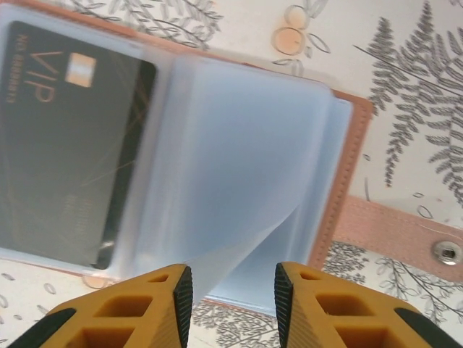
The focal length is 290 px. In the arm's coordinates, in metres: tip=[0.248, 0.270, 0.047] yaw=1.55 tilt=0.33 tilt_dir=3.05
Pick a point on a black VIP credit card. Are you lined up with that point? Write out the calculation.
Black VIP credit card: pixel (74, 103)
Where the gripper would land: (232, 247)
Gap right in the picture ≈ -0.060 m
Gap up in the picture ≈ 0.059 m
Picture right, in the arm's axes = (cos(yaw), sin(yaw)) = (cos(1.55), sin(1.55)) = (0.021, 1.000)
Picture up, in the arm's axes = (-sin(yaw), cos(yaw)) = (-1.000, 0.021)
Move = gap right × picture right + gap up × picture up = -0.060 × (0.021, 1.000) + 0.059 × (-1.000, 0.021) = (-0.060, -0.059) m
Goal = tip + move = (0.248, 0.270) + (-0.060, -0.059) = (0.188, 0.211) m
Length of the move = √((-0.060)² + (-0.059)²) = 0.084 m
Lined up (within 0.02 m)? 0.084 ≥ 0.02, so no
